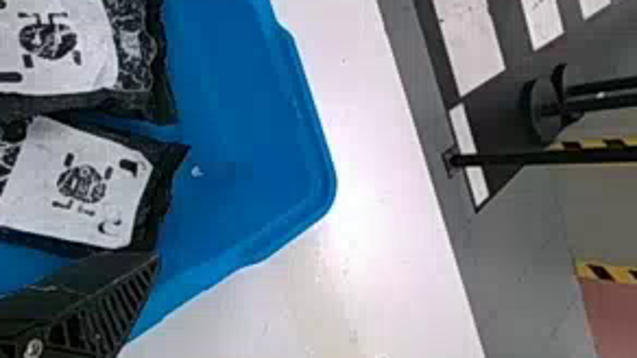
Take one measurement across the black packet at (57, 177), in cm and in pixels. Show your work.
Physical span: about 6.7 cm
Opposite edges: (45, 250), (67, 121)
Apparent span = sqrt((67 - 45)^2 + (250 - 121)^2) = 131 px
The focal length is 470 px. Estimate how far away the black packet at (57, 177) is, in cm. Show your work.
Depth = focal length * physical span / apparent span = 470 * 6.7 / 131 = 24.0 cm
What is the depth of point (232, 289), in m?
0.335
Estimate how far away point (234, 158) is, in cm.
33.4
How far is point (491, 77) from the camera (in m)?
2.057
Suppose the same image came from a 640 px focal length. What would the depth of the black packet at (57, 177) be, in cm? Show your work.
Depth = focal length * physical span / apparent span = 640 * 6.7 / 131 = 32.7 cm
